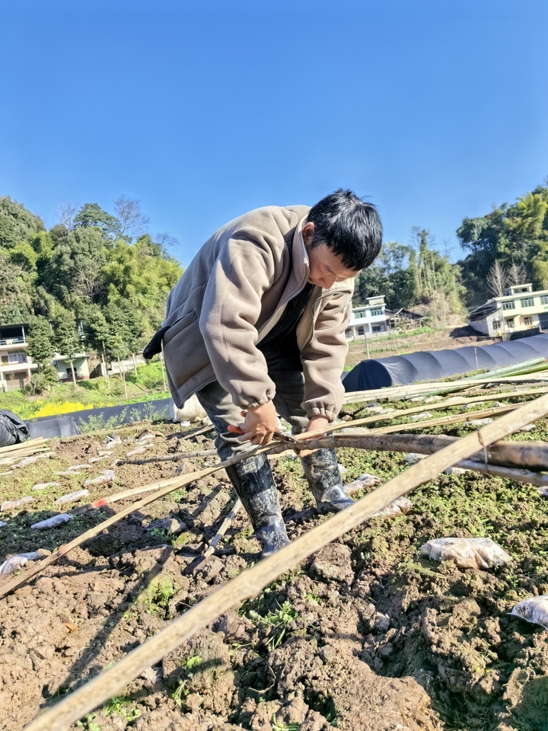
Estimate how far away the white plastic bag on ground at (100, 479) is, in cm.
400.0
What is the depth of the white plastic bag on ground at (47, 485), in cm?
416.0
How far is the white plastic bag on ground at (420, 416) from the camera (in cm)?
438.7
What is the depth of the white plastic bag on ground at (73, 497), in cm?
356.2
